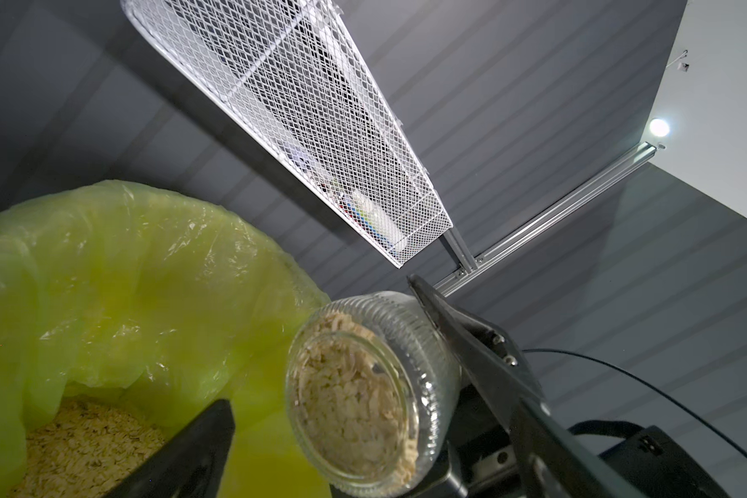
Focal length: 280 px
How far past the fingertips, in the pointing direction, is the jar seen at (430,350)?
24 millimetres
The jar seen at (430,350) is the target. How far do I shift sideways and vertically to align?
right 25 millimetres; up 2 millimetres
